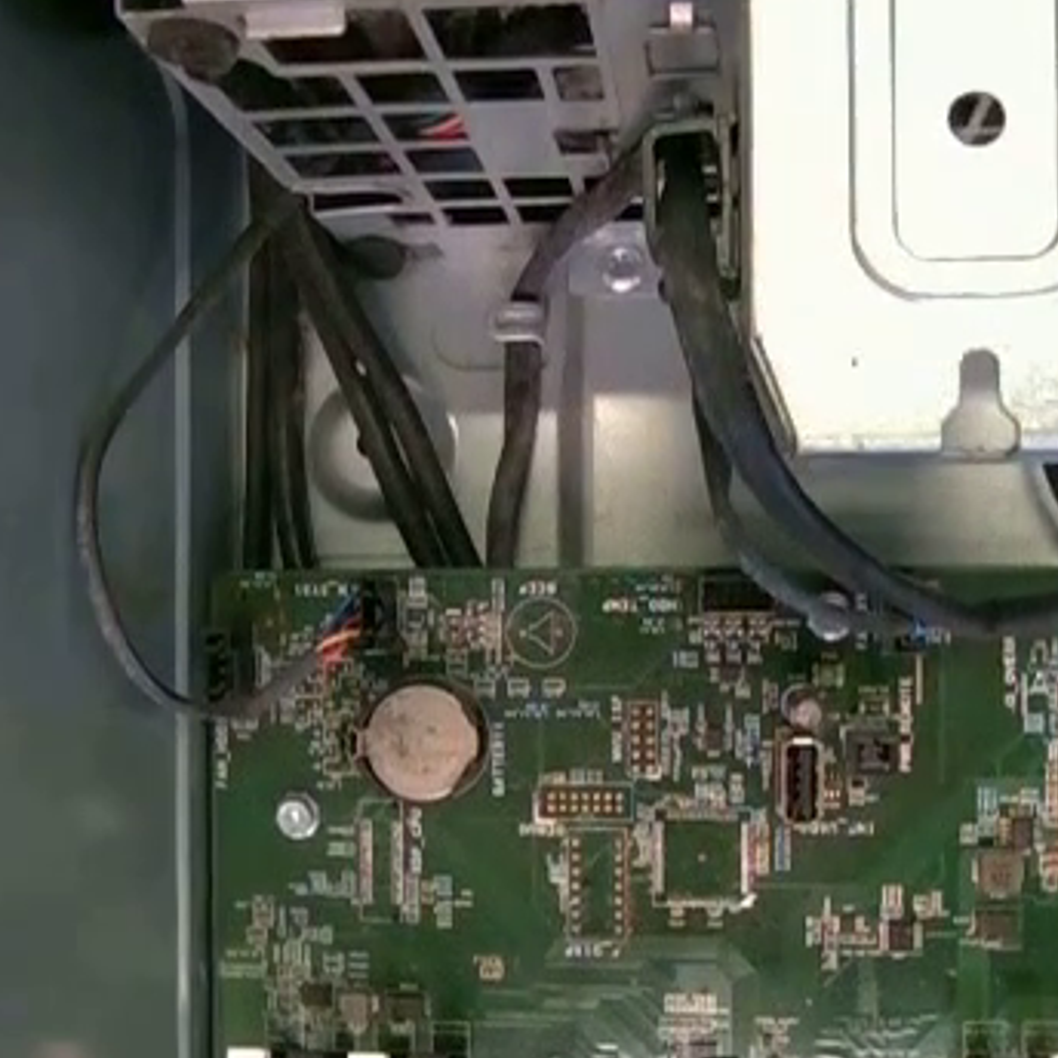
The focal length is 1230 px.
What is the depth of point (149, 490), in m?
0.201
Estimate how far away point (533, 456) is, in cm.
23.0
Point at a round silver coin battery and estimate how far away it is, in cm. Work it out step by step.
Position in the image: (425, 736)
Edge pixels: (361, 742), (484, 742)
Size in the image = 484 − 361 = 123 px
Physical size ≈ 2.2 cm
Distance = focal length × physical size ÷ size in the image = 1230 × 2.2 ÷ 123 = 22.0 cm
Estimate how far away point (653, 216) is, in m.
0.153
